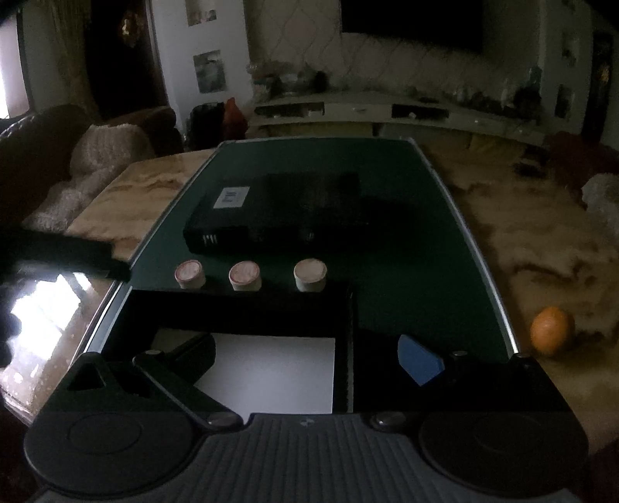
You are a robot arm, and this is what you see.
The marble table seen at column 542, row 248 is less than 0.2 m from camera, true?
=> no
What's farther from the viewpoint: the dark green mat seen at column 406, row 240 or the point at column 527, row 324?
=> the dark green mat seen at column 406, row 240
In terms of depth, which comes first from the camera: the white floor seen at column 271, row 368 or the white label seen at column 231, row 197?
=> the white floor
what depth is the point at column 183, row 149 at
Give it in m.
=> about 1.551 m
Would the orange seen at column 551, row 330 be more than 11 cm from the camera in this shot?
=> yes
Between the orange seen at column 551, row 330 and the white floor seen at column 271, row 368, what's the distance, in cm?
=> about 32.5 cm
